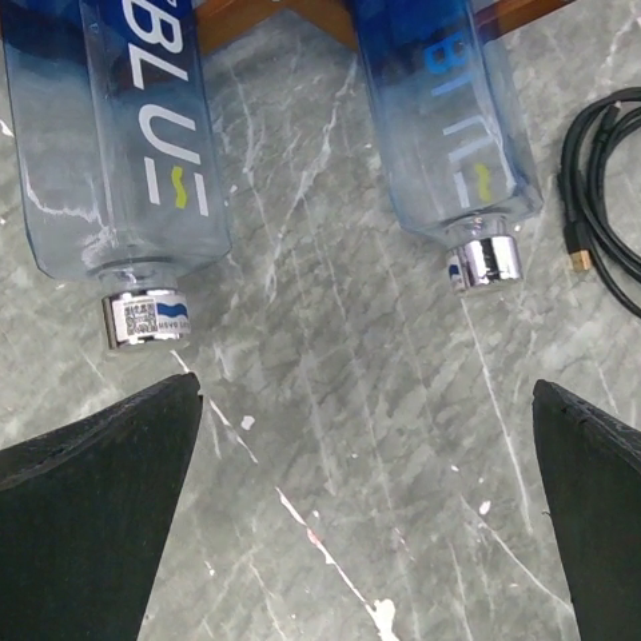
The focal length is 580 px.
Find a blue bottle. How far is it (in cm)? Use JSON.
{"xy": [120, 190], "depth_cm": 21.1}
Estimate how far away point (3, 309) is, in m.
0.287
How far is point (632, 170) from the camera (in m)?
0.397
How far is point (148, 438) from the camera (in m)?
0.118
